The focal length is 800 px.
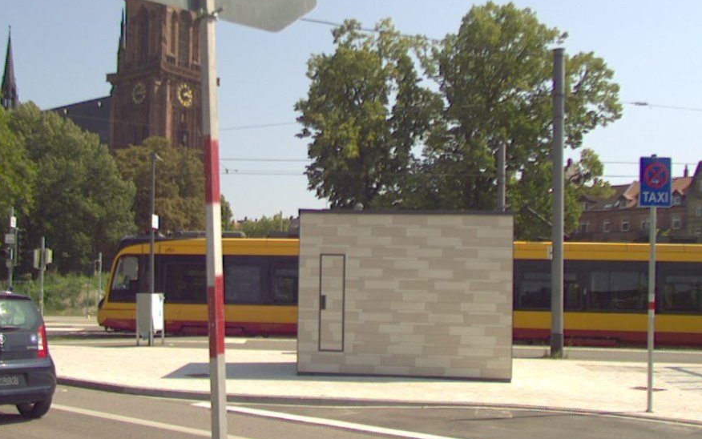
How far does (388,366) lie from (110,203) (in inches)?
2184

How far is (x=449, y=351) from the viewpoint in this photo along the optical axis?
13982mm

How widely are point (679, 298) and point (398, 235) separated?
17.4 metres

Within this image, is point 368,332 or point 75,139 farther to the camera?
point 75,139

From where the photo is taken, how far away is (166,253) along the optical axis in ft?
83.9

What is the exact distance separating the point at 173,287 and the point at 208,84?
25688mm

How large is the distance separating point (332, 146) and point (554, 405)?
138 feet

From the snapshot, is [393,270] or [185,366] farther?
[185,366]

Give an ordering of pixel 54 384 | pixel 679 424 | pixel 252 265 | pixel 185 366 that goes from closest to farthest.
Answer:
pixel 54 384
pixel 679 424
pixel 185 366
pixel 252 265

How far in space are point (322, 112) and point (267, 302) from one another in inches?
1205

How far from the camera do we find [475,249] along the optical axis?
46.5 ft

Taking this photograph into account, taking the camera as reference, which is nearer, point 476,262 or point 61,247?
point 476,262

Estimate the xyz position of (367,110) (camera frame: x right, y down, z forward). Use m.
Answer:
(0.94, -7.02, 54.55)

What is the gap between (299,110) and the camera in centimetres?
5973

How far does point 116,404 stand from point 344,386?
4008mm

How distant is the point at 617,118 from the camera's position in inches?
2161

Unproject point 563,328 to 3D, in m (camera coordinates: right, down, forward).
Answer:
(4.81, 2.45, 19.14)

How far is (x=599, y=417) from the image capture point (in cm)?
1048

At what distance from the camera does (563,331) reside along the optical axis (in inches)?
756

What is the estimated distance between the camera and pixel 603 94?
173 feet

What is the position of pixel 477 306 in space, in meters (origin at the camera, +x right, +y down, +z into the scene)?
(2.12, 1.46, 14.07)

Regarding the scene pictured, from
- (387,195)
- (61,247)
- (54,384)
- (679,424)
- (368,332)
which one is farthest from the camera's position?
(61,247)

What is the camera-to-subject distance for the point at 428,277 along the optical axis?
1408 centimetres
